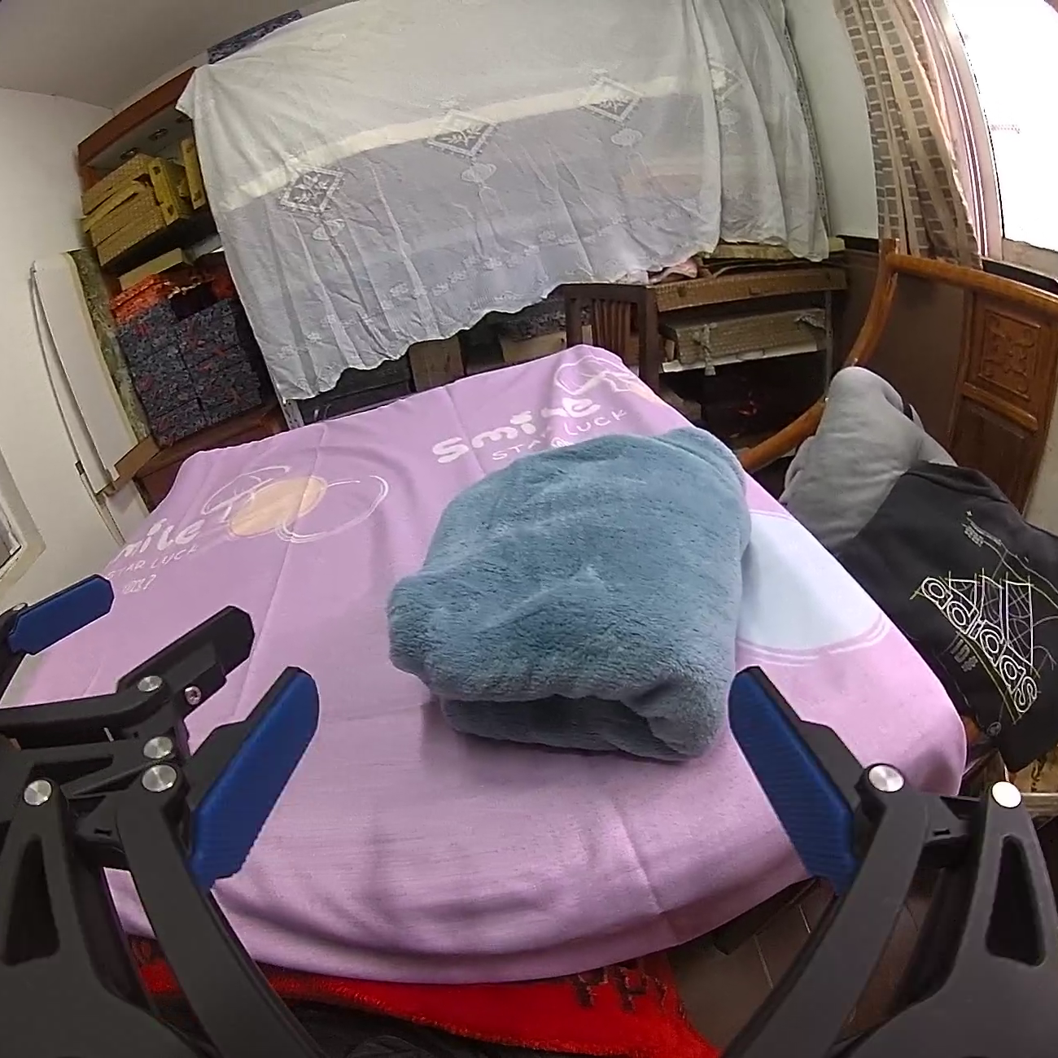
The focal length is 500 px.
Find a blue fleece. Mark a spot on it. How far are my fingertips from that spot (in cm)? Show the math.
Where the fingertips would meet: pixel (524, 670), depth: about 12.9 cm
Blue fleece: pixel (579, 595), depth: about 22.5 cm
Ahead = object depth - fingertip depth = 22.5 - 12.9 = 9.6 cm
Right of the fingertips: about 2.5 cm
Down from the fingertips: about -0.8 cm
Straight-line distance = sqrt(ahead^2 + right^2 + down^2) = sqrt(9.6^2 + 2.5^2 + (-0.8)^2) = 10.0 cm
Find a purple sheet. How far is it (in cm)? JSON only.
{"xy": [546, 823], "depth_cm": 21.7}
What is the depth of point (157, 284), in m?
1.231
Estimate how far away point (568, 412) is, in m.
0.665
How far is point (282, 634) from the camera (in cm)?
38.9
